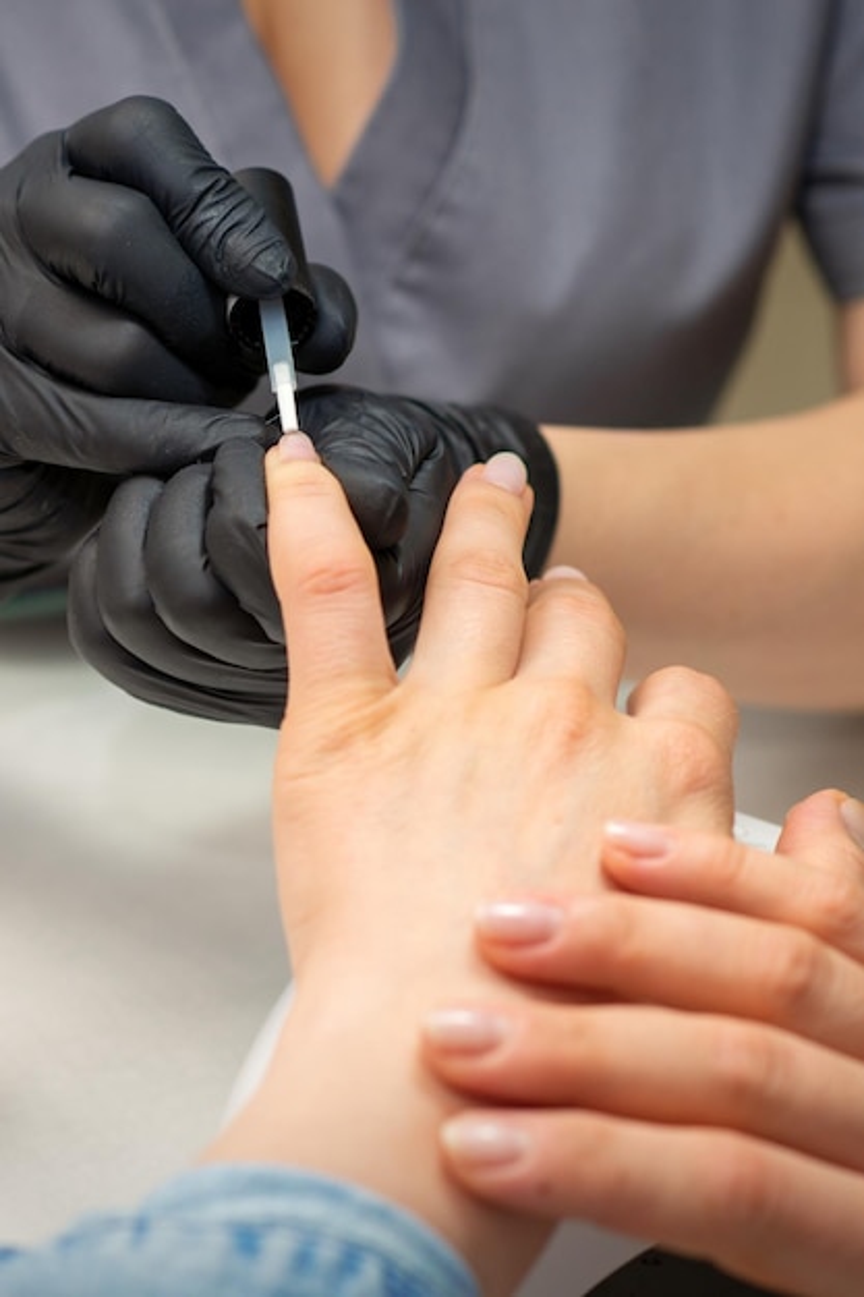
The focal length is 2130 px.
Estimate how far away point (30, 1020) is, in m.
0.413
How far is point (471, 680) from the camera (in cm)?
37.1
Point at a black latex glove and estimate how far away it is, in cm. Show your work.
Position in the image: (214, 550)
Edges: (81, 649), (529, 421)
Size in the image = sqrt((529 - 81)**2 + (649 - 421)**2) = 503 px
True size ~ 9.5 cm
Depth = focal length * true size / size in the image = 2130 * 9.5 / 503 = 40.2 cm
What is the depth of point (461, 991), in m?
0.329
